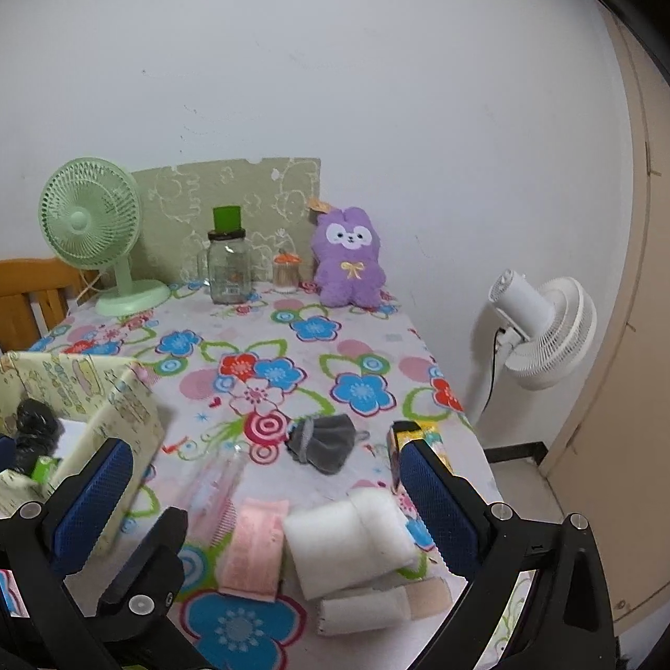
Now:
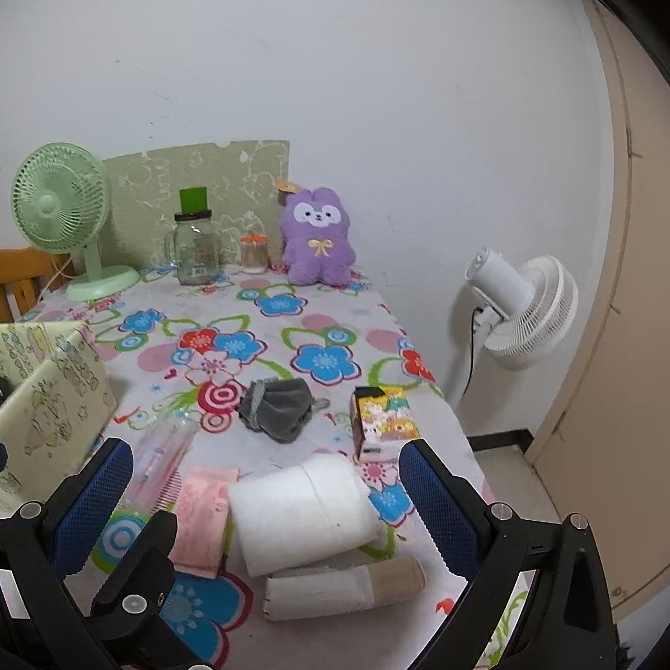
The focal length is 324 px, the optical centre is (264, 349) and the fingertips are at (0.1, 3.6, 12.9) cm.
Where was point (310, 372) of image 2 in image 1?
[349, 403]
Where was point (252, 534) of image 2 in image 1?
[305, 562]
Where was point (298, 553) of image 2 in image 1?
[346, 577]
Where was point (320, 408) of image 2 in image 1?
[360, 439]
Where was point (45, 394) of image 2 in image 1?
[105, 436]
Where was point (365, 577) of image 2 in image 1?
[402, 596]
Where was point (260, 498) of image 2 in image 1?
[311, 528]
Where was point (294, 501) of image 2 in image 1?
[341, 531]
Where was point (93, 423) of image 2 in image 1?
[145, 455]
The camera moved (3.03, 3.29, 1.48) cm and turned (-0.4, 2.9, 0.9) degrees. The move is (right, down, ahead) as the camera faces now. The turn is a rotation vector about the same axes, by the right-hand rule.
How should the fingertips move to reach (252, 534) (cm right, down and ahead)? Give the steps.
Same point in image 1: (305, 562)
Lens distortion: too large to triangulate
Estimated depth ~ 17.7 cm
Right of the camera ~ -0.8 cm
Down from the camera ~ 11.5 cm
From the fingertips = (right, down, depth) - fingertips = (-0.8, 11.5, 17.7) - (0.1, 3.6, 12.9) = (-0.9, 7.9, 4.8) cm
Is that point where the fingertips would close? no
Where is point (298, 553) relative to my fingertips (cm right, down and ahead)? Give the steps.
Same point in image 1: (346, 577)
Lens distortion: too large to triangulate
Estimated depth ~ 16.4 cm
Right of the camera ~ 2.0 cm
Down from the camera ~ 12.1 cm
From the fingertips = (right, down, depth) - fingertips = (2.0, 12.1, 16.4) - (0.1, 3.6, 12.9) = (1.9, 8.5, 3.5) cm
Is that point where the fingertips would close? no
